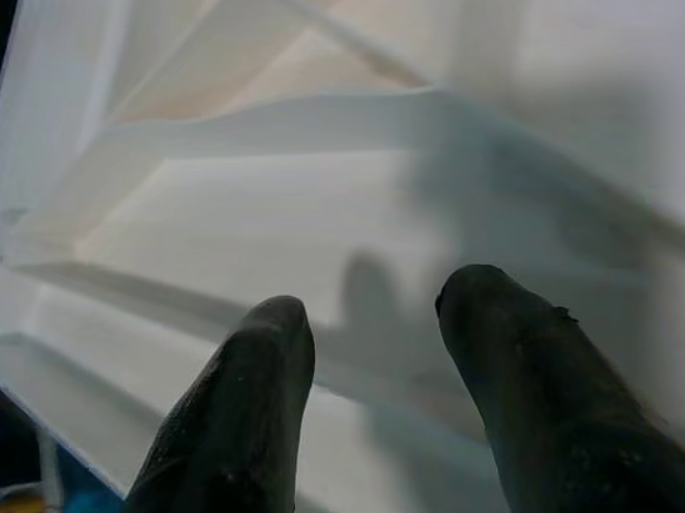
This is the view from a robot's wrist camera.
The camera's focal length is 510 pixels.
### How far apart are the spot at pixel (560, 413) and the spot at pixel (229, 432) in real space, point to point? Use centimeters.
around 4.1cm

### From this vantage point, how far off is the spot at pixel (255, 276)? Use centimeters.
around 18.4cm

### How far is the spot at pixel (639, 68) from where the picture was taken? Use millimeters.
around 111mm

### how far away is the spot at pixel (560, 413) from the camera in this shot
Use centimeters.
around 6.2cm

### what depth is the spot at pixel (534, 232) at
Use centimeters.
around 12.3cm

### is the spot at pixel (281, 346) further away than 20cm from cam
no

